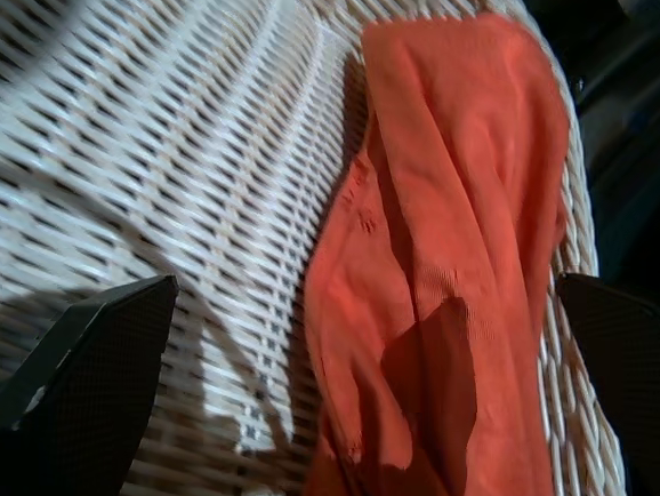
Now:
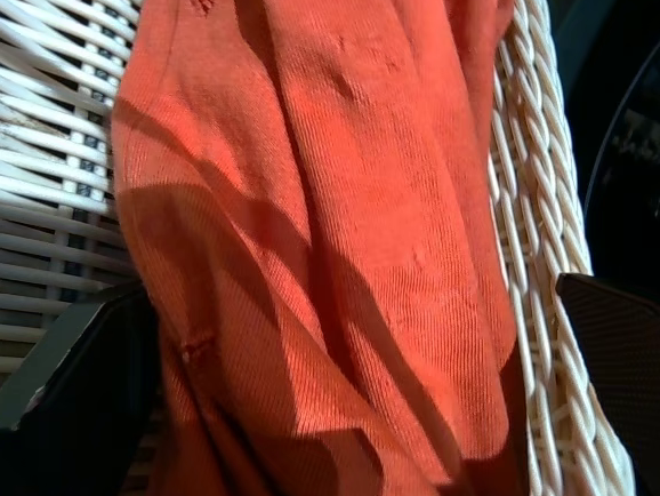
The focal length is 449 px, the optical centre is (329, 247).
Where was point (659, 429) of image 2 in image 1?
on the gripper
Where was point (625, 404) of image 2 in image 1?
on the gripper
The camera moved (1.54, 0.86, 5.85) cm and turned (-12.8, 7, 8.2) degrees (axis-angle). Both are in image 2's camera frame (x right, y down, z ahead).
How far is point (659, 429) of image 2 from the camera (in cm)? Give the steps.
In image 1: it moves with the camera, so can't triangulate
Depth ≈ 7.1 cm
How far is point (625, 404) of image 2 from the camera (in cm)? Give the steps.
In image 1: it moves with the camera, so can't triangulate
Depth ≈ 7.8 cm
